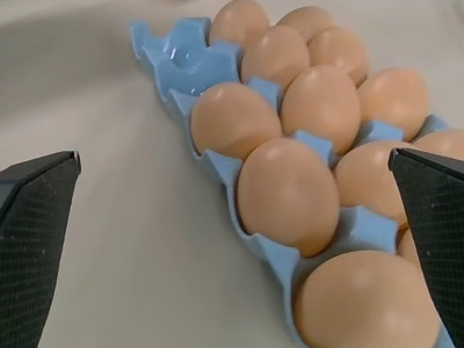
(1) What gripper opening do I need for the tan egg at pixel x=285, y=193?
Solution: Around 4.5 cm.
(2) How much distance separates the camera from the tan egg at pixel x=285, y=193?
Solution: Around 19.0 cm.
